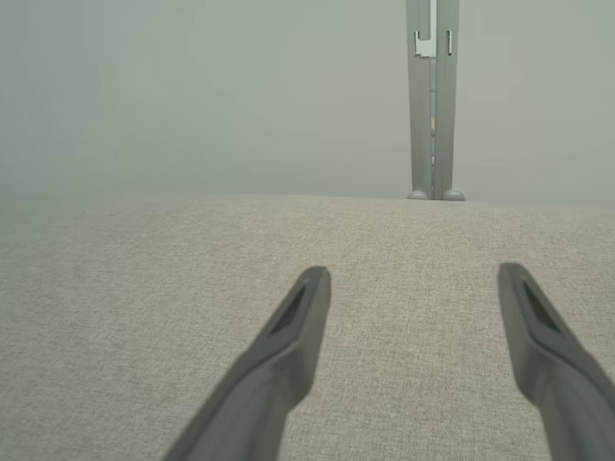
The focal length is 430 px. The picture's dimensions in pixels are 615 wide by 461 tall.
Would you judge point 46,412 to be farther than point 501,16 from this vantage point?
No

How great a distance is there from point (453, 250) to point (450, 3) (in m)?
0.457

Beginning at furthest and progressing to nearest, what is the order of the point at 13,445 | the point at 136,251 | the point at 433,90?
the point at 433,90, the point at 136,251, the point at 13,445

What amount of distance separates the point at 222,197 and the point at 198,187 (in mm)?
386

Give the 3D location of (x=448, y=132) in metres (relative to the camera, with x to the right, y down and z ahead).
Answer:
(0.240, -0.169, 0.700)

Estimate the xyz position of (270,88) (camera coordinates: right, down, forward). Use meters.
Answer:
(-0.059, -0.242, 0.760)

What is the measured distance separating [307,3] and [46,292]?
0.537 m

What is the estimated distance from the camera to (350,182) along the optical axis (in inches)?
31.45

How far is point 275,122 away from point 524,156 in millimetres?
440

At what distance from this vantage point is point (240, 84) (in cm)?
77.2

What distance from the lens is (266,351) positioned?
85mm

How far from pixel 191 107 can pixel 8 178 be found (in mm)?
494

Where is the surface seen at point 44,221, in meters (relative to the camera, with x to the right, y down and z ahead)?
(-0.277, -0.009, 0.518)

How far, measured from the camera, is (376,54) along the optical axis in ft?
2.221

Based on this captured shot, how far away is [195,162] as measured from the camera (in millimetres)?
880

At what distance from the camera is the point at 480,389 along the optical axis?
219 millimetres

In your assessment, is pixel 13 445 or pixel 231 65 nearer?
pixel 13 445

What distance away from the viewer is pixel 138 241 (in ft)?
1.426

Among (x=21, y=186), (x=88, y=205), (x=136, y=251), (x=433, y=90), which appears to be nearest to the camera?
(x=136, y=251)

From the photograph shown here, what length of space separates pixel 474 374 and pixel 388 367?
0.164ft

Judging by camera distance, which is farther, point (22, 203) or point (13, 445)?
point (22, 203)

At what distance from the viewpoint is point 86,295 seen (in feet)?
1.195

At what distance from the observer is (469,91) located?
0.660 m
